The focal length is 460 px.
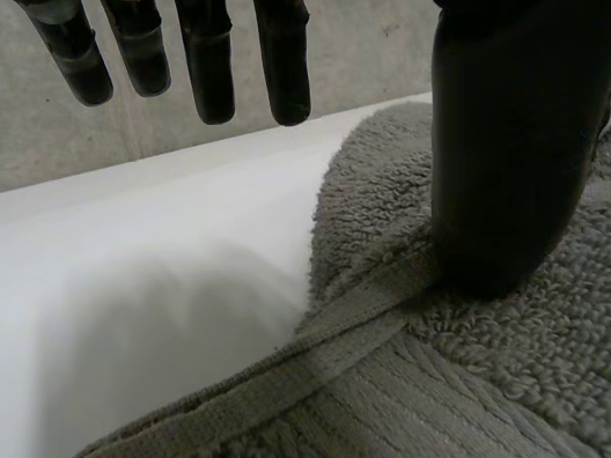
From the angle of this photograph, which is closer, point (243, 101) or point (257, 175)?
point (257, 175)

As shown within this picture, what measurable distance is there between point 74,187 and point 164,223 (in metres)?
0.185

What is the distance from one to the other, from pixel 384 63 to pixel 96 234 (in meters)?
0.535

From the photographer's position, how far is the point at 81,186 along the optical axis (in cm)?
47.2

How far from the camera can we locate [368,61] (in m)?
0.697

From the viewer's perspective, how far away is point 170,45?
0.539 metres

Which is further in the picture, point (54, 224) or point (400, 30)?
point (400, 30)

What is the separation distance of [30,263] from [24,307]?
0.208 ft

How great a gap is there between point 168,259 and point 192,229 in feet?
0.146

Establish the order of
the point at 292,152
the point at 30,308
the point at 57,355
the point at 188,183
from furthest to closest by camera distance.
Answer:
the point at 292,152 → the point at 188,183 → the point at 30,308 → the point at 57,355

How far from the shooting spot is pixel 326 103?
2.220 ft

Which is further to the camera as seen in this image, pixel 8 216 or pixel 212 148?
pixel 212 148

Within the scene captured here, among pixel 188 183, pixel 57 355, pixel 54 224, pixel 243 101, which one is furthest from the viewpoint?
pixel 243 101

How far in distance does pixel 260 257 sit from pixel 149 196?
17.5 cm

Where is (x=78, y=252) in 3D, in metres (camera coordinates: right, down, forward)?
(-0.165, 0.017, 0.321)

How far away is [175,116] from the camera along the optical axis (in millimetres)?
567

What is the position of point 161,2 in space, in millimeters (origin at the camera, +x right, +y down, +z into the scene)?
(-170, -267, 520)

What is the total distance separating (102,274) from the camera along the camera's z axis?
288 millimetres

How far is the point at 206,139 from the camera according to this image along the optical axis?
596mm

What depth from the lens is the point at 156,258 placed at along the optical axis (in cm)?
30.4

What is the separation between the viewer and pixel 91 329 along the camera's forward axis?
237 mm

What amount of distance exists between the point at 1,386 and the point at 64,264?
11.8 centimetres

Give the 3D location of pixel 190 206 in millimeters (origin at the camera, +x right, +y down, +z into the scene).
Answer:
(-99, -19, 385)
